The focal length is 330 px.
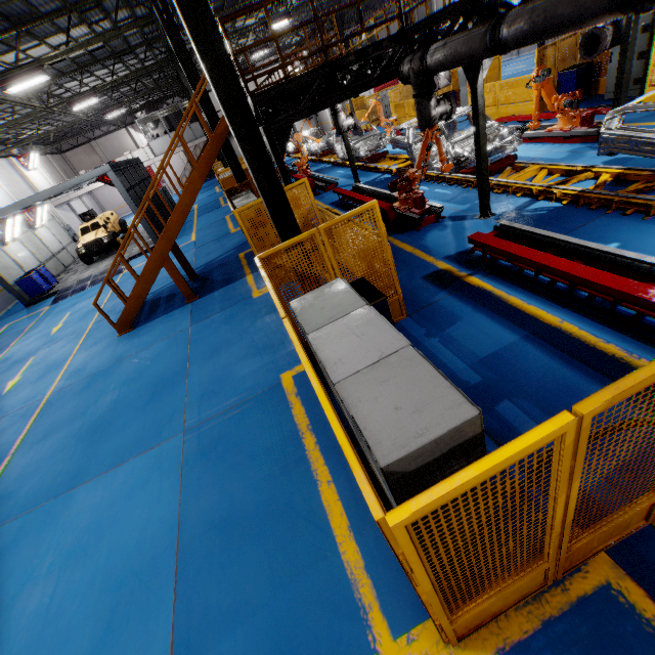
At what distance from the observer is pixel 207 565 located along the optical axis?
12.4 ft

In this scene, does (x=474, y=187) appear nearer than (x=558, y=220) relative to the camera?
No

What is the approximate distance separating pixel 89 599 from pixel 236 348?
14.6 ft

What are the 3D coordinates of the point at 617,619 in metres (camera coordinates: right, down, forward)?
(2.17, 2.19, 2.45)

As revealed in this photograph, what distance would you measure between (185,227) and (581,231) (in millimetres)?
20547

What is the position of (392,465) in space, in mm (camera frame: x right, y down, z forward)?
(331, 700, 1666)

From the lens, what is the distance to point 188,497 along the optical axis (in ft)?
15.1

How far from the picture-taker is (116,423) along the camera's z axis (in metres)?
6.63

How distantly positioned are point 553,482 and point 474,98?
7.66 meters

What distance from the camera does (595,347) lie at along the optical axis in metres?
4.30

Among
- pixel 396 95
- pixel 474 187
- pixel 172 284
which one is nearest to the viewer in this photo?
pixel 474 187

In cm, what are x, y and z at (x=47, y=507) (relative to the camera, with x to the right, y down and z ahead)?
(-463, 297, 542)

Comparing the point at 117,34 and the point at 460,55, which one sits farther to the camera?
the point at 117,34

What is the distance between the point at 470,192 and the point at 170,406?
32.0 feet

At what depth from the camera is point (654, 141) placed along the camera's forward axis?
5.31 m

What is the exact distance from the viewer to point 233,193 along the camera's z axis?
11.4 metres

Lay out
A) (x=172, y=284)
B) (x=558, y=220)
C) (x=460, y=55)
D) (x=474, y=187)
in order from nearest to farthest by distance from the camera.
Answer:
1. (x=460, y=55)
2. (x=558, y=220)
3. (x=474, y=187)
4. (x=172, y=284)

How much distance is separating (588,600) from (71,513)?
6.64 meters

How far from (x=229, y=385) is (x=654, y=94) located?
14893 mm

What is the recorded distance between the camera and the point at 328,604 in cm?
312

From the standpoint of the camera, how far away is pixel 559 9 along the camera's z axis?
422 centimetres

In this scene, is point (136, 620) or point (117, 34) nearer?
point (136, 620)

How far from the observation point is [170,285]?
41.2 feet
